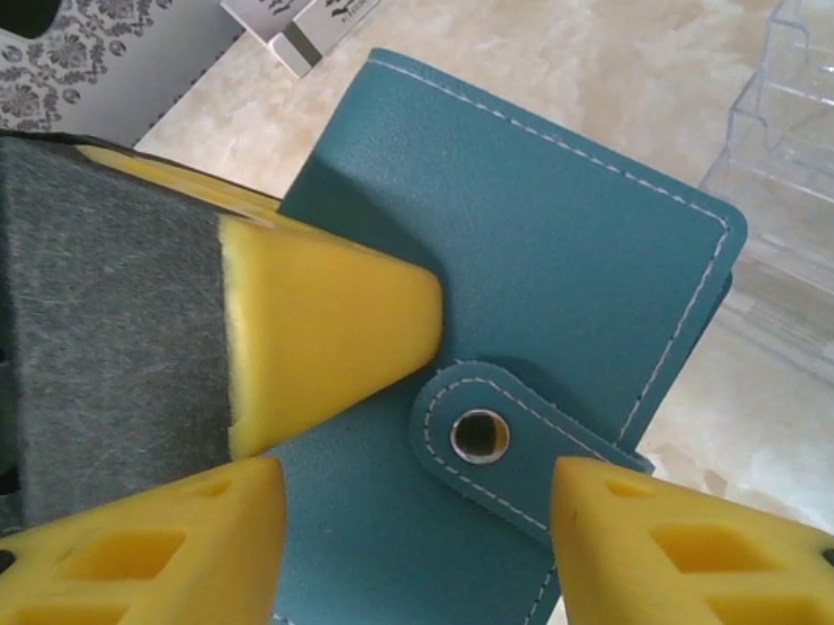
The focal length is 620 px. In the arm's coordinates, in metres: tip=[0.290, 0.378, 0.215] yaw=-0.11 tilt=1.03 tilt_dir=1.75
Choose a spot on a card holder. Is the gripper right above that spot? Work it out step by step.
Card holder: at (580, 263)
Where the gripper would land: (453, 499)
Offset right in the image: about 0.028 m
Offset up in the image: about 0.034 m
Image right, in the arm's axes = (cos(yaw), sin(yaw)) = (cos(-0.11), sin(-0.11)) = (0.994, -0.110)
Image up, in the arm's axes = (-sin(yaw), cos(yaw)) = (0.110, 0.994)
Move = offset right * image right + offset up * image up = 0.028 * (0.994, -0.110) + 0.034 * (0.110, 0.994) = (0.032, 0.031) m
Target = tip + move = (0.290, 0.378) + (0.032, 0.031) = (0.322, 0.409) m
Length of the move = sqrt(0.032^2 + 0.031^2) = 0.045 m
Lined up (within 0.02 m)? 0.045 >= 0.02, so no
